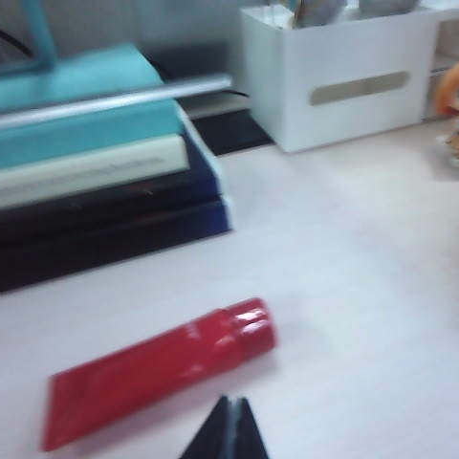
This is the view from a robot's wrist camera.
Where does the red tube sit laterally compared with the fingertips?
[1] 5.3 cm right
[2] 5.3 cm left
2
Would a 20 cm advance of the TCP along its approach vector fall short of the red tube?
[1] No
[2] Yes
1
